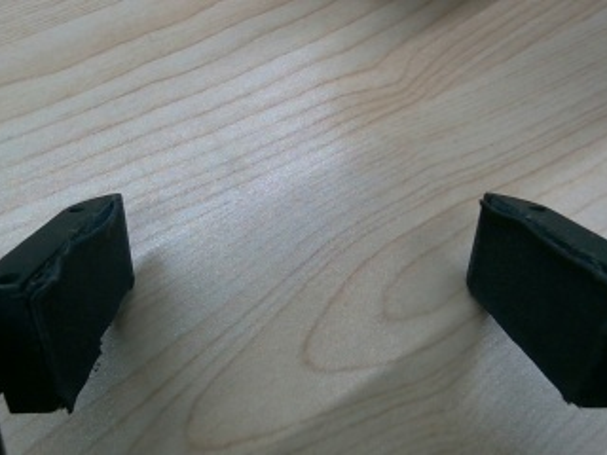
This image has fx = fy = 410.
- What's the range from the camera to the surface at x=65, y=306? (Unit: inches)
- 2.5 inches.
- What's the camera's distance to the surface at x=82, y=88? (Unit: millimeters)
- 119 millimeters.
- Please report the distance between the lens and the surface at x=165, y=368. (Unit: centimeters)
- 9.0 centimeters.
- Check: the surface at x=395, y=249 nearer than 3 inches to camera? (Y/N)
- N.
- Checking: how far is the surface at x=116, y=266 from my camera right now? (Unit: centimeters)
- 8.2 centimeters.
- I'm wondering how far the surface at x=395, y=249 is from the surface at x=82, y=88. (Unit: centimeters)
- 10.2 centimeters.
